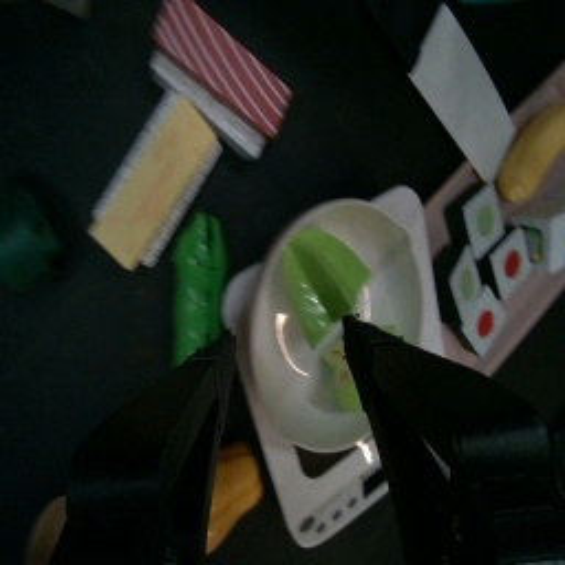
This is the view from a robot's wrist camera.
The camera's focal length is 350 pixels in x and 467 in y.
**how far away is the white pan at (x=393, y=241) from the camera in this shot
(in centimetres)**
That's 21.5 centimeters.

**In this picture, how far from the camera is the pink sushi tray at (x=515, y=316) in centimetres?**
Its depth is about 33.1 centimeters.

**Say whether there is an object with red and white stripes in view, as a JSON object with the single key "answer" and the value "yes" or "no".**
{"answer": "yes"}

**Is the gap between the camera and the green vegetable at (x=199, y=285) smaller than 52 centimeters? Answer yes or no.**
Yes

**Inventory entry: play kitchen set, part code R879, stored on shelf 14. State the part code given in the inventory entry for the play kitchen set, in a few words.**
Part code R879

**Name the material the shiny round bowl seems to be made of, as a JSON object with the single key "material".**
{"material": "plastic"}

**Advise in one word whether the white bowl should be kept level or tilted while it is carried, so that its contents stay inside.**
Level

